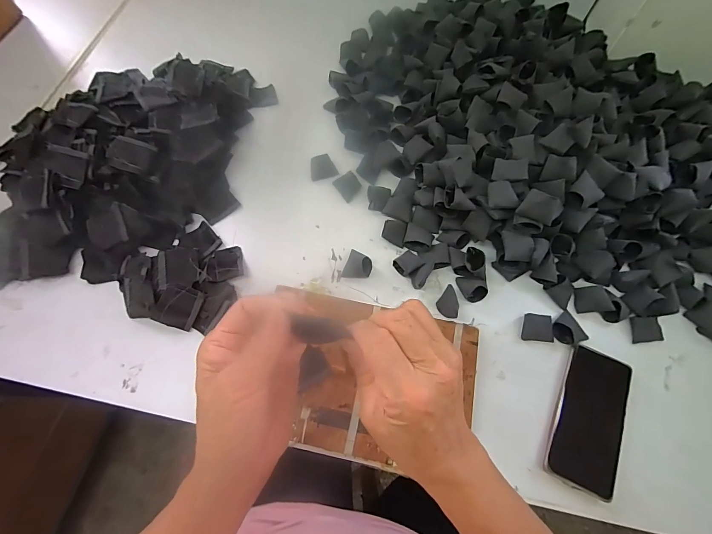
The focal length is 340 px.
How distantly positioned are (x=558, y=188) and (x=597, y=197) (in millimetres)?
50

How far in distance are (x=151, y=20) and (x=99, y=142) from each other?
1.270ft

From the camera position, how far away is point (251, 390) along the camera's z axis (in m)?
0.194

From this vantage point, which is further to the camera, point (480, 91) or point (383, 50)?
point (383, 50)

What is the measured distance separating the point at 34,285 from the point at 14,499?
2.076 feet

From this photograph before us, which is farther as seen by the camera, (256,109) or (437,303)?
(256,109)

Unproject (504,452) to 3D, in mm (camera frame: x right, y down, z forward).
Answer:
(179, 223, 404)

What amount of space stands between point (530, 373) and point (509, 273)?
0.134 m

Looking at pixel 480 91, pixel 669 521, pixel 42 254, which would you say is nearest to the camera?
pixel 669 521

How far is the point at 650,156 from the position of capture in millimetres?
481

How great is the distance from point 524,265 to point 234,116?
50.0 centimetres

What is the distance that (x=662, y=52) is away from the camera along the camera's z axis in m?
0.567

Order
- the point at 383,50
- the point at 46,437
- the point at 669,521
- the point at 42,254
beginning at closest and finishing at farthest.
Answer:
the point at 669,521, the point at 42,254, the point at 383,50, the point at 46,437

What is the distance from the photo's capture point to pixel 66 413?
31.89 inches

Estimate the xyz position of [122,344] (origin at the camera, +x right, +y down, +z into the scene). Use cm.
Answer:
(-30.4, 10.1, 43.8)

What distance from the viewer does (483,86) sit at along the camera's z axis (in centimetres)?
54.3

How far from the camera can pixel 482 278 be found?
46.1 centimetres

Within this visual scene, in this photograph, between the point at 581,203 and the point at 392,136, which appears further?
the point at 392,136

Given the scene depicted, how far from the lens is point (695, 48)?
555 millimetres

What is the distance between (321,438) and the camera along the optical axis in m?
0.394

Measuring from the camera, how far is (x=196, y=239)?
485mm

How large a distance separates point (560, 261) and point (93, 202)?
64.8 centimetres

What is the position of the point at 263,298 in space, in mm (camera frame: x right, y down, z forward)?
(-60, 20, 220)
